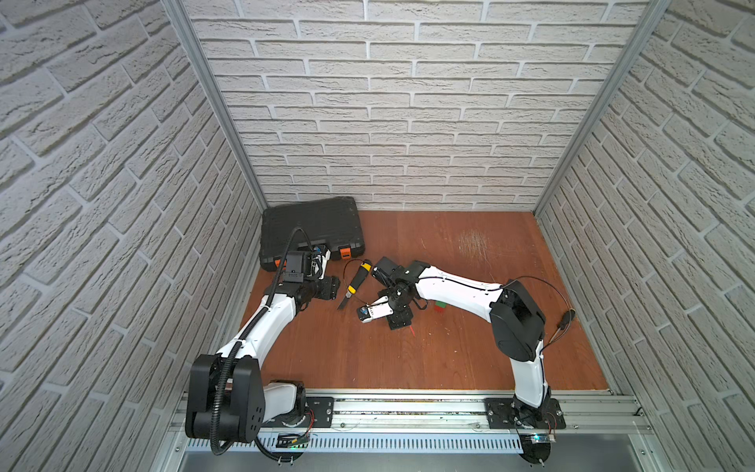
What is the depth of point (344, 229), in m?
1.08
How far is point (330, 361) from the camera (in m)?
0.84
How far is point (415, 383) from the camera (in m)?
0.81
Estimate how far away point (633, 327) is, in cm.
78.5
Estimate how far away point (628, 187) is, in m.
0.80
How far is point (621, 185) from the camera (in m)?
0.82
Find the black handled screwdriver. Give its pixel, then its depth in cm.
(570, 313), 91.0 cm
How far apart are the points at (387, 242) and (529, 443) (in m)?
0.74
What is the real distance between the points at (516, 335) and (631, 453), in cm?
58.6
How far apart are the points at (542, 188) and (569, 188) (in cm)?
12.9
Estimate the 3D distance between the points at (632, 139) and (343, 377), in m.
1.05
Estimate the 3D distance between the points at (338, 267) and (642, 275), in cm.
90.3
